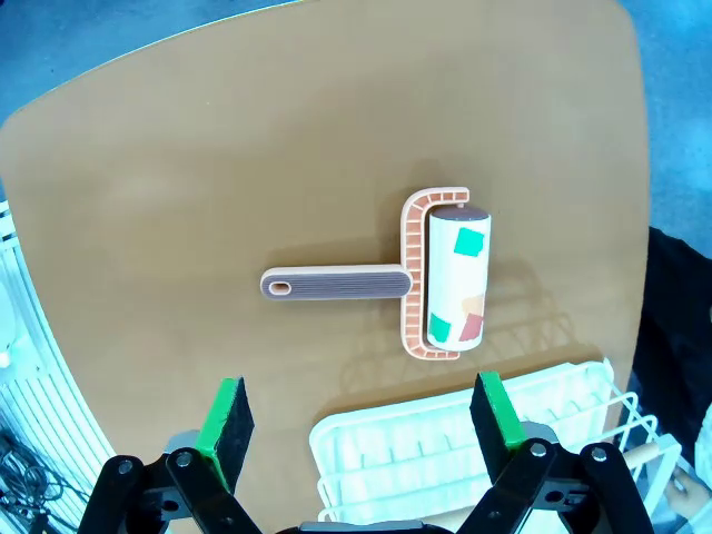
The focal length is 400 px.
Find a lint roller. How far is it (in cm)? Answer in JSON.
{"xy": [441, 328], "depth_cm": 29.2}
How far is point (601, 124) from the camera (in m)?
0.283
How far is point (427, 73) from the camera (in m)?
0.268
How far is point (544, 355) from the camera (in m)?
0.352
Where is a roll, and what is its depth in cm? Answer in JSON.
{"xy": [458, 233], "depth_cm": 26.0}
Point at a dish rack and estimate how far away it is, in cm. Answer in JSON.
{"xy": [414, 475], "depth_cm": 38.6}
